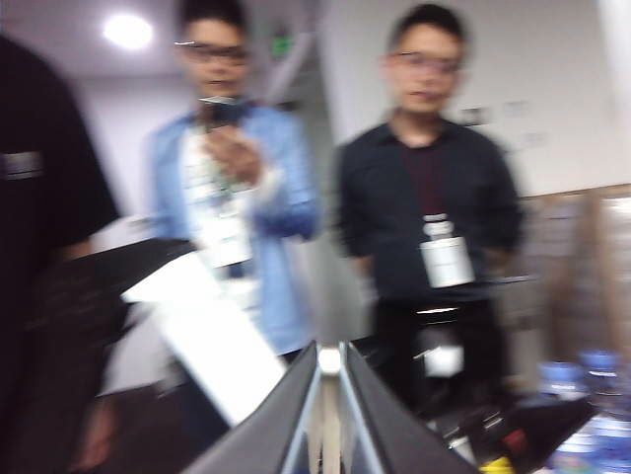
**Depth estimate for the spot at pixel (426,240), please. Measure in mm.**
Approximately 1017 mm.

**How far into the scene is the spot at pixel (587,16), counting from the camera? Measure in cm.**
Looks like 212 cm.

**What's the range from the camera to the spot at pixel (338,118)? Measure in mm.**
Its depth is about 2166 mm.

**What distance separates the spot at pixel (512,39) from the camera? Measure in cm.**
219 cm, roughly.

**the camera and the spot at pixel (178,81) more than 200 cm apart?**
yep

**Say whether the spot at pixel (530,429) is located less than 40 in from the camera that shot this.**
yep

